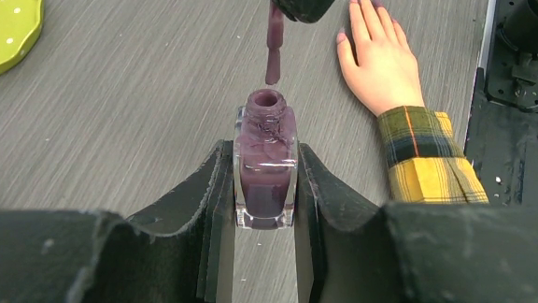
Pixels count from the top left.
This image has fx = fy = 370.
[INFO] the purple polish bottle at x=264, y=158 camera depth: 0.11 meters
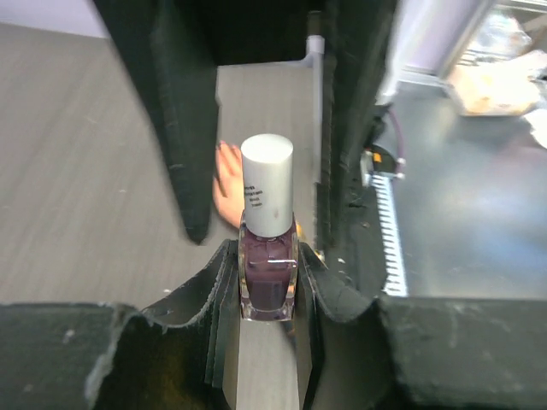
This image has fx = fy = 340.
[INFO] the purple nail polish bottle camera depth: 0.11 meters
